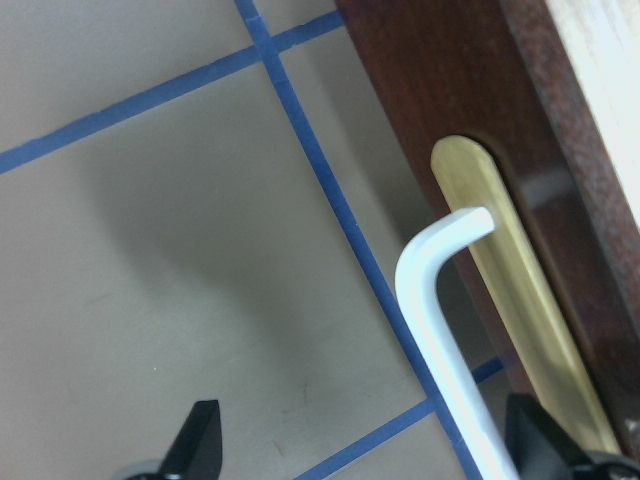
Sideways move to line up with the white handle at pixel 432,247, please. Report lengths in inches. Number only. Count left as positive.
-0.8
